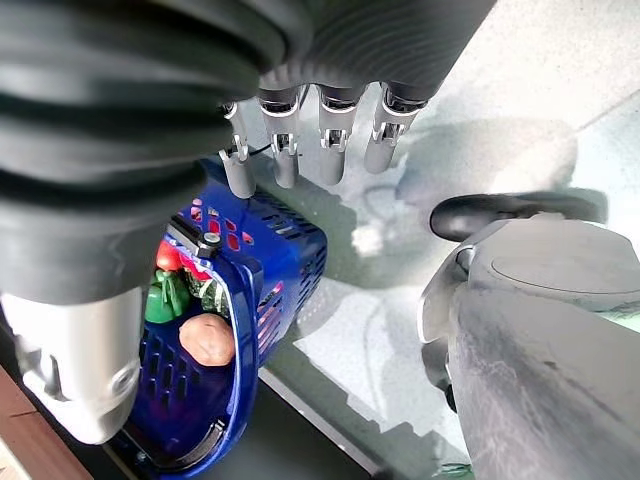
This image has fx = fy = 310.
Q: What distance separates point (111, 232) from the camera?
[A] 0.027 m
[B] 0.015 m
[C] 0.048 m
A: [C]
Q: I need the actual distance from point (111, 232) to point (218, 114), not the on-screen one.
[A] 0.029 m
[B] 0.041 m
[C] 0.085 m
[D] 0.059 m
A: [A]
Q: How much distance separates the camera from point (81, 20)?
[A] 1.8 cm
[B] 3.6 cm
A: [B]
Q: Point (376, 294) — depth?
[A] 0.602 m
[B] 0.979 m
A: [A]
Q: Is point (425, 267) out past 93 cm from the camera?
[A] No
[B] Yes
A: [A]
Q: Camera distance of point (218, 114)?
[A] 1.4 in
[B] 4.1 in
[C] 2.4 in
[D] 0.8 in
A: [C]
